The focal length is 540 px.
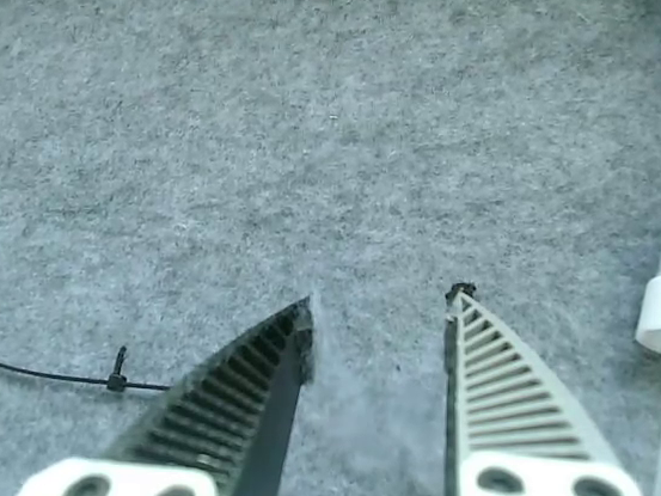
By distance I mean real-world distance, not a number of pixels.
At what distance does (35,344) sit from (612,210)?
19.5 cm

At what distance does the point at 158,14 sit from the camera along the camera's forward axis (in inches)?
9.19

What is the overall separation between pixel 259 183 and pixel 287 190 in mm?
11

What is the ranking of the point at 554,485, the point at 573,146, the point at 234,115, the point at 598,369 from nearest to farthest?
the point at 554,485
the point at 598,369
the point at 573,146
the point at 234,115

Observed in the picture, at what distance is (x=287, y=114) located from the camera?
0.204 meters

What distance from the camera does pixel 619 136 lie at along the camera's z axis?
181mm

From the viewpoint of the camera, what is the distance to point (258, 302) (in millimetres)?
178

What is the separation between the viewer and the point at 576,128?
184 mm

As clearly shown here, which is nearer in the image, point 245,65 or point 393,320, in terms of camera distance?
point 393,320

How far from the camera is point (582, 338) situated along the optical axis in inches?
6.29

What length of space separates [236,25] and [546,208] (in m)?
0.145

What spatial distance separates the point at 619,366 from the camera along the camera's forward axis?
156mm

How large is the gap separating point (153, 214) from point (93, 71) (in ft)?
0.255

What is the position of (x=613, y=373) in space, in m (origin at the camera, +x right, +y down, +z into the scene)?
(0.080, 0.036, 0.155)

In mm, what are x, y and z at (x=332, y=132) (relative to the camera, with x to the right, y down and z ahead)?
(1, -43, 198)

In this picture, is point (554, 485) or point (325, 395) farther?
point (325, 395)

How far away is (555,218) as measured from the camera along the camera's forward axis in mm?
174

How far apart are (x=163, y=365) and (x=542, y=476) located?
0.129 metres

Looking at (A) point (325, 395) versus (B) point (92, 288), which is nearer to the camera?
(A) point (325, 395)

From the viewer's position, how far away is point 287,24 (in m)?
0.221

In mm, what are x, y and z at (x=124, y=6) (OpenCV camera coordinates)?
(-92, -108, 238)

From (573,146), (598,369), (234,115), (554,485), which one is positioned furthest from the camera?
(234,115)
